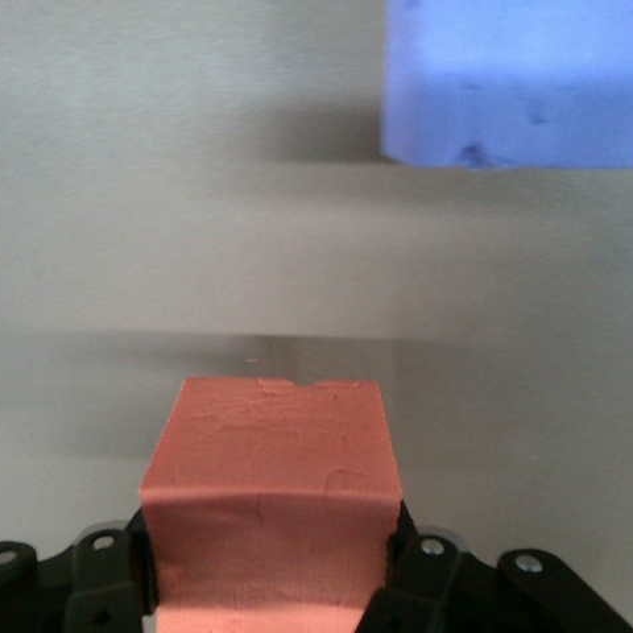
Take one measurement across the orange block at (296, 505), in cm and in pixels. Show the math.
Physical size ~ 5.8 cm
Endpoints: (143, 505), (398, 505)
Size in the image = 398 - 143 = 255 px
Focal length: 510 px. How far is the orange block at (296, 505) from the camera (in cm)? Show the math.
Distance from the camera = focal length * physical size / size in the image = 510 * 5.8 / 255 = 11.6 cm
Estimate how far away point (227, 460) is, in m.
0.125
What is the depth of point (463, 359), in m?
0.218
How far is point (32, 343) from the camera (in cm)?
22.1
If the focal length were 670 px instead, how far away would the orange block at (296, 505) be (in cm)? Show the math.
Distance from the camera = focal length * physical size / size in the image = 670 * 5.8 / 255 = 15.2 cm
